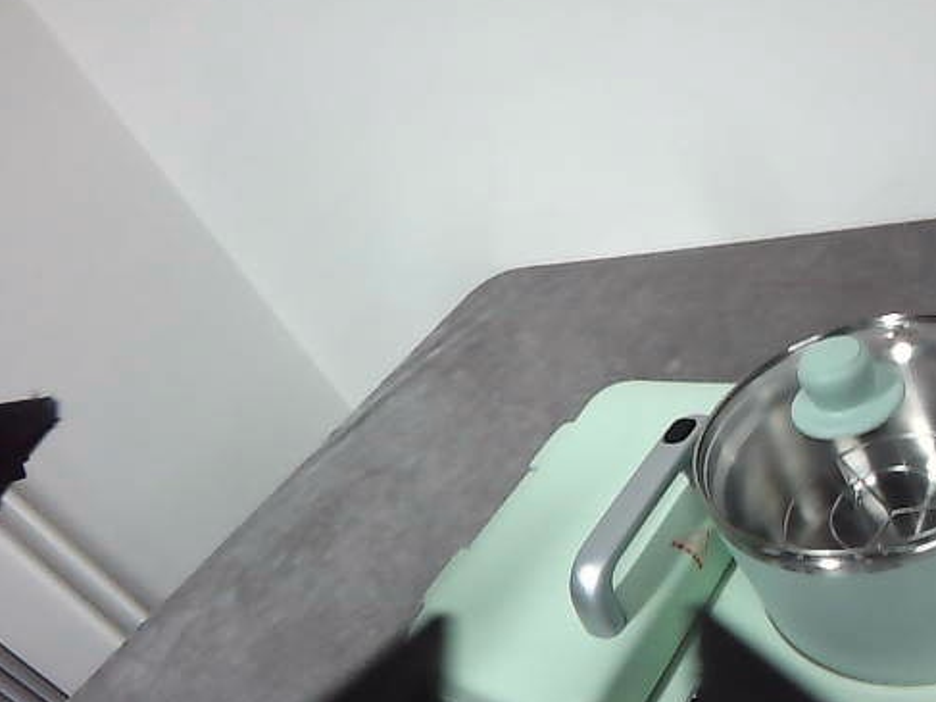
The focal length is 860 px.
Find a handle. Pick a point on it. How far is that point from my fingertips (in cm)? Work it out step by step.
Where the fingertips would meet: pixel (572, 638), depth ≈ 12.3 cm
Handle: pixel (594, 597), depth ≈ 43.5 cm
Forward = object depth - fingertip depth = 43.5 - 12.3 = 31.2 cm
Right of the fingertips ≈ 1.4 cm
Down from the fingertips ≈ 5.4 cm
Distance = √(forward² + right² + down²) = √(31.2² + 1.4² + 5.4²) = 31.7 cm
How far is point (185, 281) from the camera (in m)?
1.522
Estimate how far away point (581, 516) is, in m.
0.527
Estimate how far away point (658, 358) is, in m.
0.792
